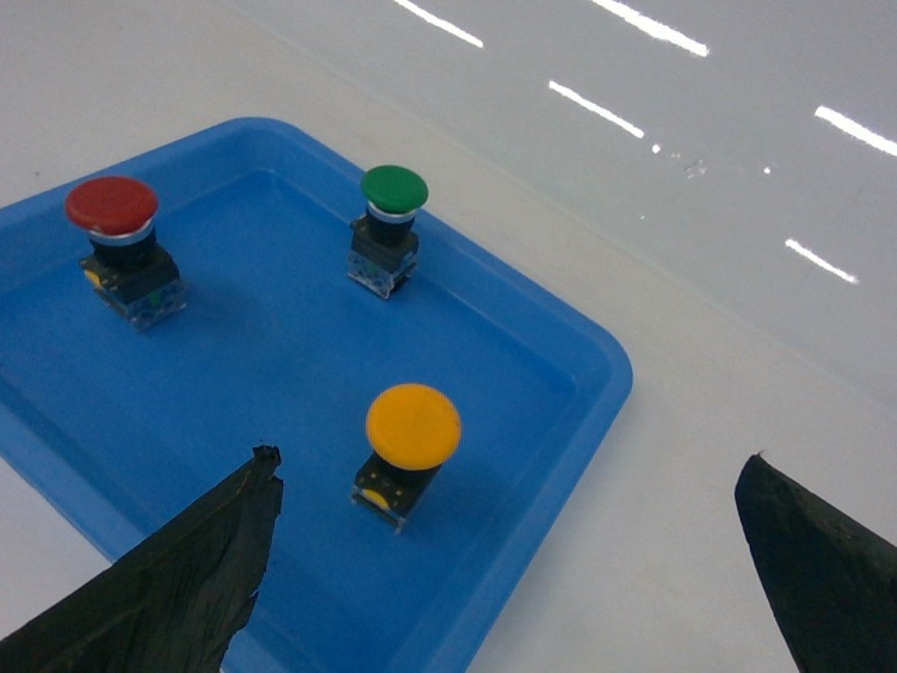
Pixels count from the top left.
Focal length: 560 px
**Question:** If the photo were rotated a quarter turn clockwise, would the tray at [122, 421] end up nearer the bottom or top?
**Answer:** top

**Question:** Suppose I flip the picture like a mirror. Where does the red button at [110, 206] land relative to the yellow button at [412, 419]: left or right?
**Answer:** right

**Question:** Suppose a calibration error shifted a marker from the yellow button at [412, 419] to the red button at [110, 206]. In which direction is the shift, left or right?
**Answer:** left

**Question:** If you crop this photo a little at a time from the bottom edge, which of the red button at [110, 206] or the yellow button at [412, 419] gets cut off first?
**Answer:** the yellow button

